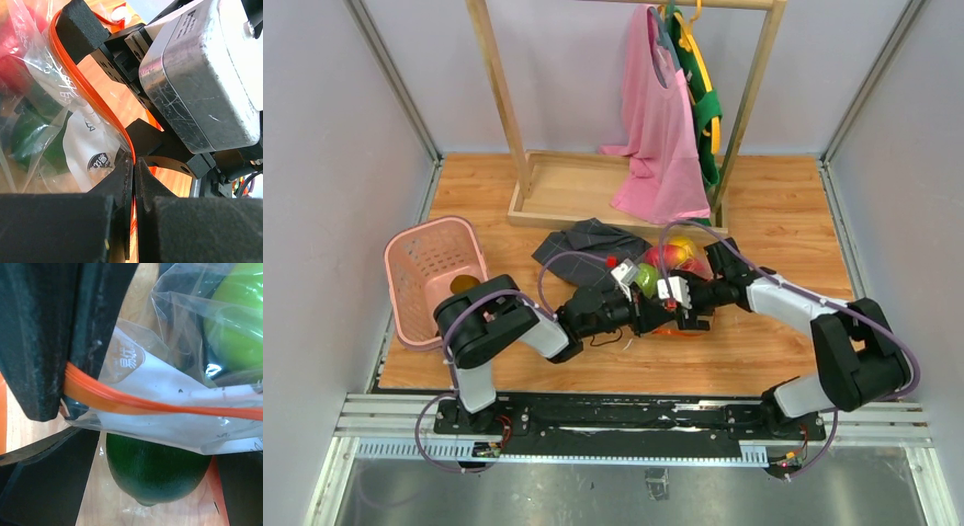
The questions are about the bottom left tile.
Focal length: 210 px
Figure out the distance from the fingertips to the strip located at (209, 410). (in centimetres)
Roughly 8.2 centimetres.
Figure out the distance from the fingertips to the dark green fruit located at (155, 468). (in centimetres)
Roughly 4.5 centimetres.
